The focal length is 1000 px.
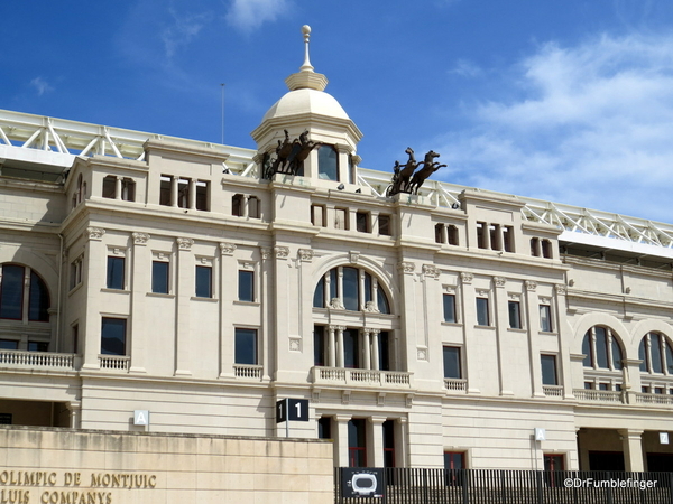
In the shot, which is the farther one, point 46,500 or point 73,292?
point 73,292

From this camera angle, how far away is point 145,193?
58156mm

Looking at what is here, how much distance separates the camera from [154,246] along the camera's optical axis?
57750 millimetres

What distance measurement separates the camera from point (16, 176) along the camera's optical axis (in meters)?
67.5

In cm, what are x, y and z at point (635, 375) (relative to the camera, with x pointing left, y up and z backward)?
(-2308, -957, -7756)

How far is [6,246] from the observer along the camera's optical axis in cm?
5909

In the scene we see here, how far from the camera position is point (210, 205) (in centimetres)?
5978

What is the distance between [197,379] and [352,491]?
48.4 ft

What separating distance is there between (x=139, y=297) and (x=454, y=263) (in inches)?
857

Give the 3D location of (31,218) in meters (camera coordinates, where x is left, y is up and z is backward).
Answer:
(18.36, 2.00, -60.56)

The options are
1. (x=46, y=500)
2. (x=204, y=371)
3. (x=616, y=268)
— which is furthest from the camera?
(x=616, y=268)

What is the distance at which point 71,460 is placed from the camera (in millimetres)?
37719

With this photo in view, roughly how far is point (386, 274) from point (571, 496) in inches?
745

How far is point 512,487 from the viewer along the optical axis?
50.3m

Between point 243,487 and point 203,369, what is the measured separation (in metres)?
16.7

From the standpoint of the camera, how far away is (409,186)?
66812 millimetres

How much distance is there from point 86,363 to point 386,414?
18.1 m

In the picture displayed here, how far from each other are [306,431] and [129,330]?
11609mm

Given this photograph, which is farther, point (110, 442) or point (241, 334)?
point (241, 334)

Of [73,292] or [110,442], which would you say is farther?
[73,292]

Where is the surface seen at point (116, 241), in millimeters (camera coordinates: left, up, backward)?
(12461, 602, -56781)

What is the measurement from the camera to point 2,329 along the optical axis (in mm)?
58000

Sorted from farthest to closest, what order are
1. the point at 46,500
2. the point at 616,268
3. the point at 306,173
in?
the point at 616,268, the point at 306,173, the point at 46,500
